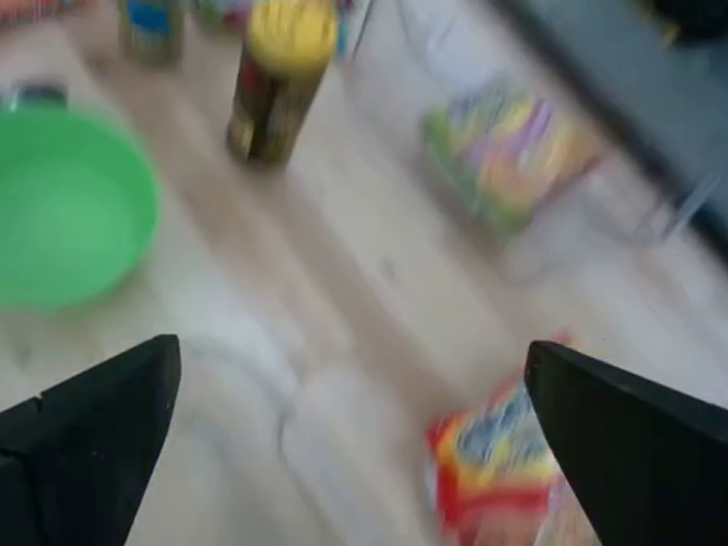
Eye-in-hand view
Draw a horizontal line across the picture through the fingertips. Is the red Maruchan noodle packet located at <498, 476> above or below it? below
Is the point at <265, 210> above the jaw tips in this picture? yes
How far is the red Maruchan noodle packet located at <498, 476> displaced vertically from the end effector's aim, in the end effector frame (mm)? 144 down
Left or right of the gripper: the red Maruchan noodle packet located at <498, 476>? right
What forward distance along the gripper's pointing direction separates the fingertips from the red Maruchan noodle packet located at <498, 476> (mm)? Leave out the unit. 120
